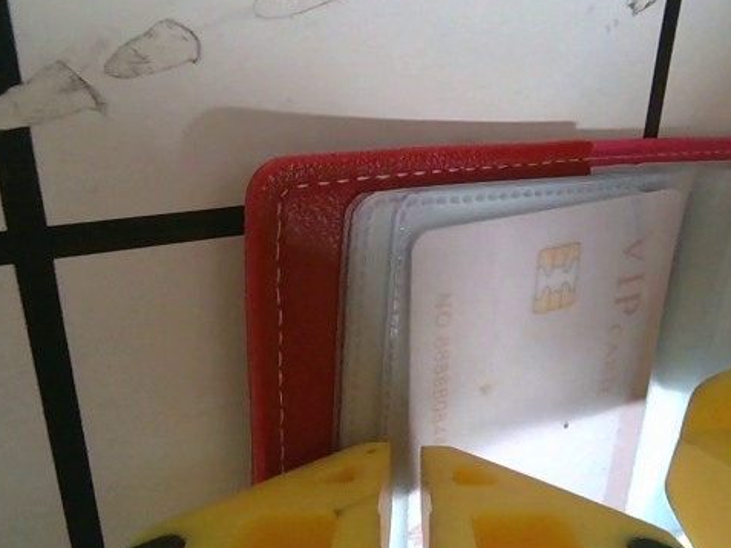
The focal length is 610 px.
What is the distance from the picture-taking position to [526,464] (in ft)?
0.36

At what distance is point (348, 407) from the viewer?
0.09m

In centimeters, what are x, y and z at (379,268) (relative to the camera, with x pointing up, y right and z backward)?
(0.1, 0.2, -8.3)

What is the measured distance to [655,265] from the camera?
0.357ft

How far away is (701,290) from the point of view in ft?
0.40

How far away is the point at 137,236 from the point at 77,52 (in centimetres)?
2.1

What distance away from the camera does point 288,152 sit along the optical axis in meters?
0.08

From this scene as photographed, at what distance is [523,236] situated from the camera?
0.09m

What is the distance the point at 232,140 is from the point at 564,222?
2.06 inches

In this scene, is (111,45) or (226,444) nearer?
(111,45)

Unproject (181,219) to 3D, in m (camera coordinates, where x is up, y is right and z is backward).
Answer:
(0.007, -0.023, -0.076)

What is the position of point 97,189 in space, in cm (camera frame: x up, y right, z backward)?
(1.0, -3.1, -7.0)

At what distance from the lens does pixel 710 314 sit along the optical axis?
125 millimetres

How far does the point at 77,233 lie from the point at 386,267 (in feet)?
0.13

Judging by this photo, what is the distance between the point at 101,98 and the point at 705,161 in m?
0.10

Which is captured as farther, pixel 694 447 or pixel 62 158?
pixel 694 447

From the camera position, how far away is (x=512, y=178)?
0.09 meters

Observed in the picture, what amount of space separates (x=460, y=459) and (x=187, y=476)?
3.9 centimetres

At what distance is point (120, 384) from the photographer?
0.08 metres

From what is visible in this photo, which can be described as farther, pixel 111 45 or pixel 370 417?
pixel 370 417

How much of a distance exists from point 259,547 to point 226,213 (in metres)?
0.04
